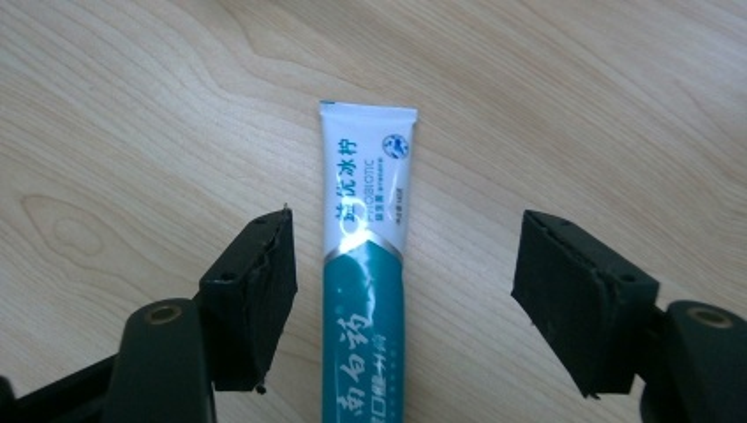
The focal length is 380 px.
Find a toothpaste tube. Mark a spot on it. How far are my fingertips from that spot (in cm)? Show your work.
Where the fingertips would meet: at (403, 233), depth ≈ 11.2 cm
Toothpaste tube: at (367, 131), depth ≈ 17.5 cm
Forward = object depth - fingertip depth = 17.5 - 11.2 = 6.3 cm
Right of the fingertips ≈ -1.1 cm
Down from the fingertips ≈ -4.3 cm
Straight-line distance = √(forward² + right² + down²) = √(6.3² + (-1.1)² + (-4.3)²) = 7.7 cm
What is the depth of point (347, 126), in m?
0.18
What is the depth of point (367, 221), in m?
0.16
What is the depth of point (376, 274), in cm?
15.5
